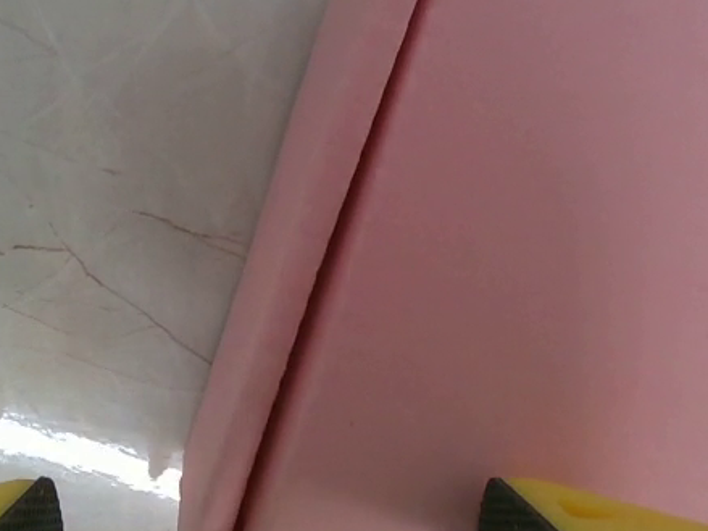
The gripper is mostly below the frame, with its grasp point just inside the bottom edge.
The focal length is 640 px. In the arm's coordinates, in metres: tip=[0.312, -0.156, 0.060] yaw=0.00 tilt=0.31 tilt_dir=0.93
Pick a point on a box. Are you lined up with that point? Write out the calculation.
Box: pixel (531, 288)
Where the gripper would land: (268, 512)
Offset right in the picture ~ 0.040 m
Offset up in the picture ~ 0.032 m
Picture right, in the arm's axes = (cos(yaw), sin(yaw)) = (cos(0.00), sin(0.00)) = (1.000, 0.000)
Picture up, in the arm's axes = (-sin(yaw), cos(yaw)) = (0.000, 1.000)
Move = offset right * picture right + offset up * picture up = 0.040 * (1.000, 0.000) + 0.032 * (0.000, 1.000) = (0.040, 0.032) m
Goal = tip + move = (0.312, -0.156) + (0.040, 0.032) = (0.352, -0.124) m
Length of the move = sqrt(0.040**2 + 0.032**2) = 0.051 m
Lined up (within 0.02 m)? 0.051 >= 0.02, so no
